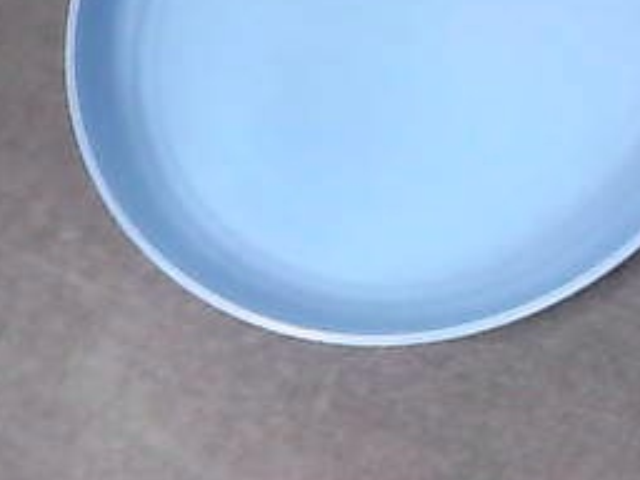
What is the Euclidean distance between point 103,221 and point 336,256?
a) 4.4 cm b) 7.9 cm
b)
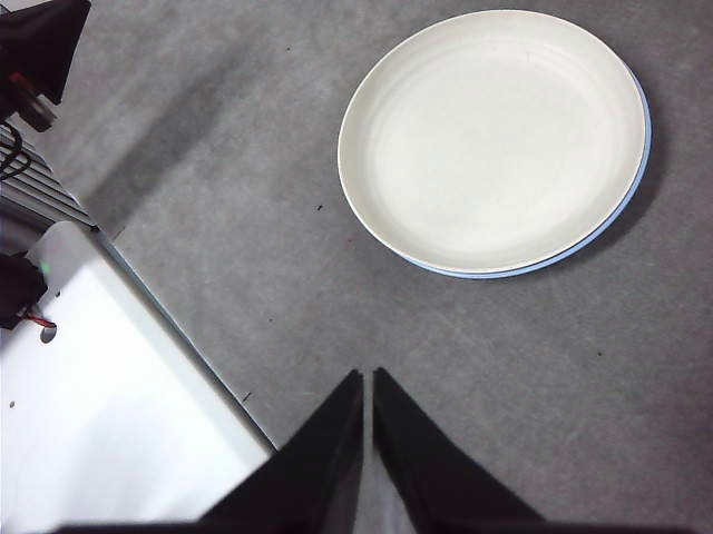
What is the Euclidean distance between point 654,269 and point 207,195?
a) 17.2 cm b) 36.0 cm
b)
